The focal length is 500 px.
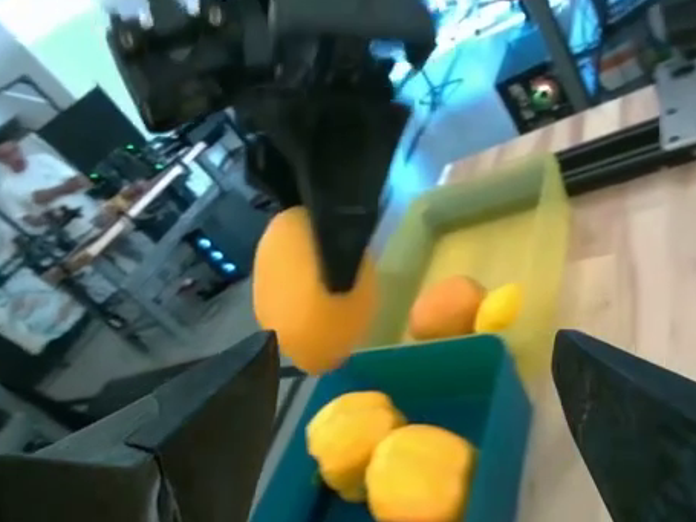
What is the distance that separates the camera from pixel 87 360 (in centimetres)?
429.2

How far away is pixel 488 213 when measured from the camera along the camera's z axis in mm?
598

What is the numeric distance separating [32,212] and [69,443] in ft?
12.34

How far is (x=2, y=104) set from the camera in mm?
3416

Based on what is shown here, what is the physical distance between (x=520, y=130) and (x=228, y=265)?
218.8 centimetres

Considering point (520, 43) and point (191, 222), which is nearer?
point (520, 43)

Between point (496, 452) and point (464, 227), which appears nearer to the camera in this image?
point (496, 452)

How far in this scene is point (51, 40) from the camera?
13.442ft

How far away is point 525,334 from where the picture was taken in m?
0.38

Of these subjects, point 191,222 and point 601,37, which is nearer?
point 601,37

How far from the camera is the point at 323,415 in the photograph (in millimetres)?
406

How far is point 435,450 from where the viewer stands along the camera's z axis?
1.041ft

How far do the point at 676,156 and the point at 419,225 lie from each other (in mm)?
283

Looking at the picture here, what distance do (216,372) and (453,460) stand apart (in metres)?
0.27

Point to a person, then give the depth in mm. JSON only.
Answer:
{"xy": [22, 166], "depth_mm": 3188}

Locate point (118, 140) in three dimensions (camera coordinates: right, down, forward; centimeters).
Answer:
(-172.9, -91.1, 382.0)

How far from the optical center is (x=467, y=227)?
619mm

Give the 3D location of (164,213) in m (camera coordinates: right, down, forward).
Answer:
(-1.311, -0.338, 3.610)
